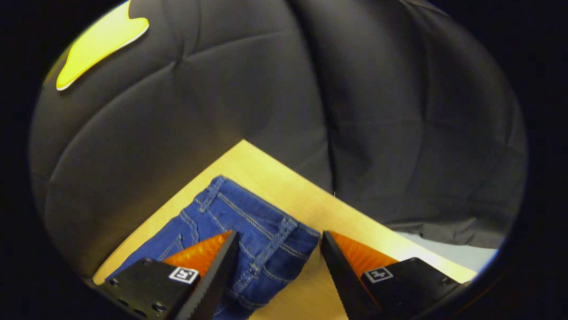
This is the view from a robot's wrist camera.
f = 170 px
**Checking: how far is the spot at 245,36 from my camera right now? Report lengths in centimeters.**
21.7cm.

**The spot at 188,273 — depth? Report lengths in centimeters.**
5.7cm.

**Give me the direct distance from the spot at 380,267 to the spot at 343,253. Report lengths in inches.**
1.2in.

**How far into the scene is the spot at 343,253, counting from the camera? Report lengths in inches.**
3.7in.

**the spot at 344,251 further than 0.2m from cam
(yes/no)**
No.

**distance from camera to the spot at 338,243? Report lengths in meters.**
0.111m.

